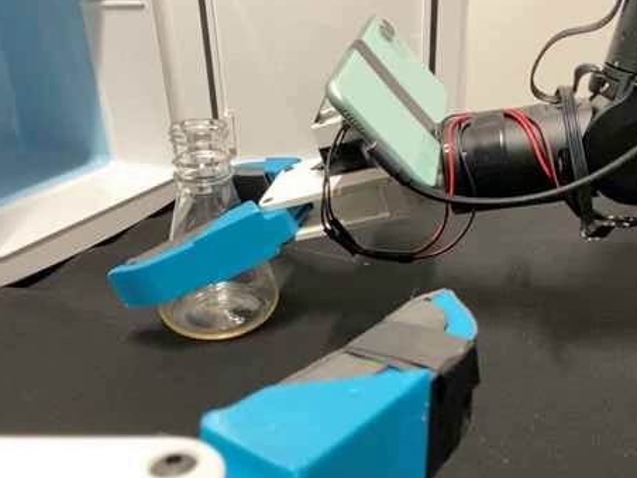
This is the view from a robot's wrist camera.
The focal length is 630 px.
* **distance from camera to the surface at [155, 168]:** 25.4 inches.
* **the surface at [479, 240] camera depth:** 20.9 inches.
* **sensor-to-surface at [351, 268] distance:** 19.4 inches.
